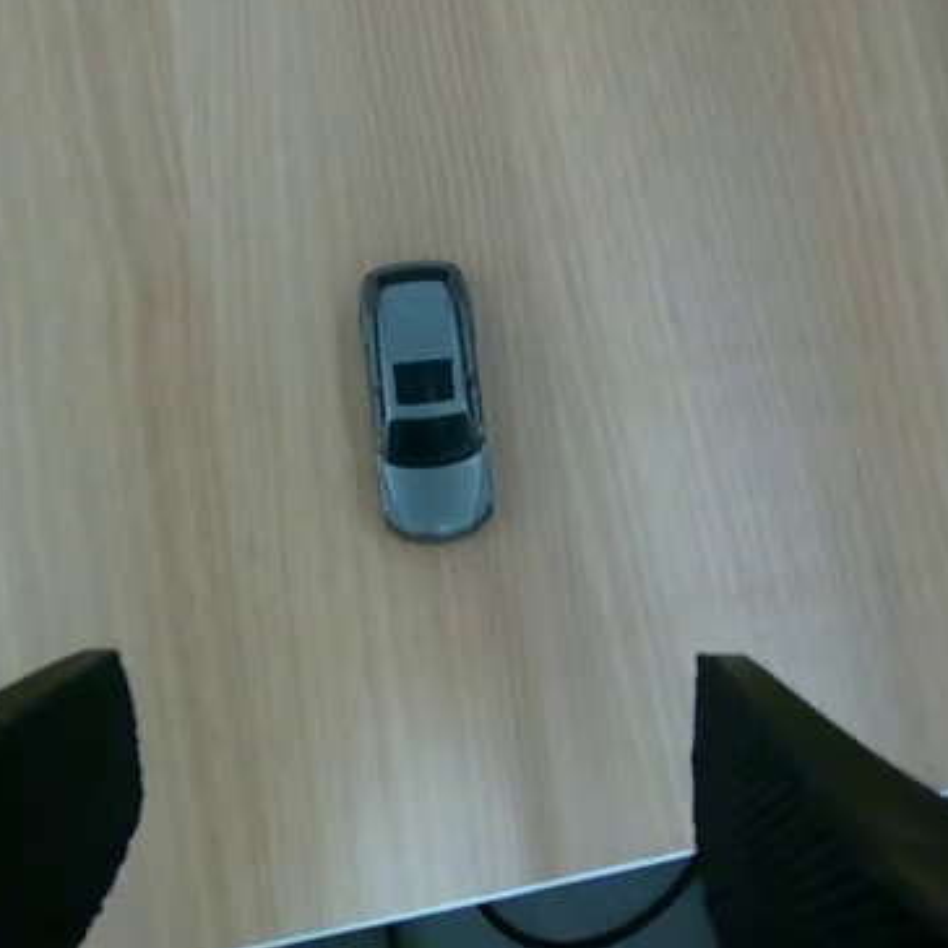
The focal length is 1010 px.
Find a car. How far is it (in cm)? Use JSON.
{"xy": [415, 303], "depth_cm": 23.6}
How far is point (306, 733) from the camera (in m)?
0.24
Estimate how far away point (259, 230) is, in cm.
25.4
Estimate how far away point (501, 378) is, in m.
0.26
